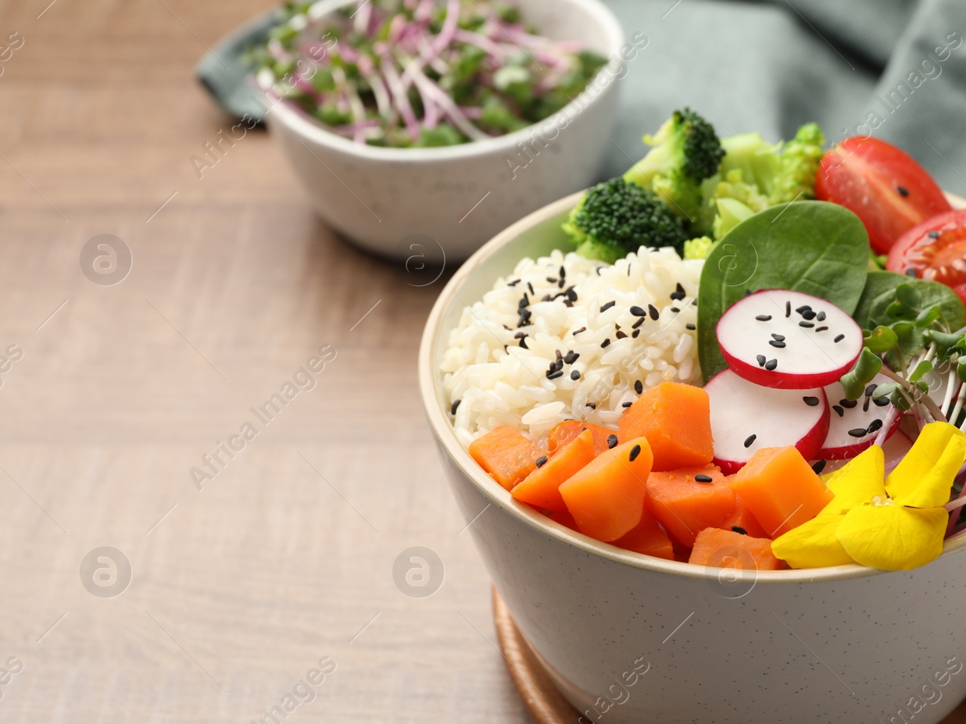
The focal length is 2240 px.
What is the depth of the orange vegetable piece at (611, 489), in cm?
48.4
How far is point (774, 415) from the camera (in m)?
0.515
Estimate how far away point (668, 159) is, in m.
0.579
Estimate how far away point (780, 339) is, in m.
0.521
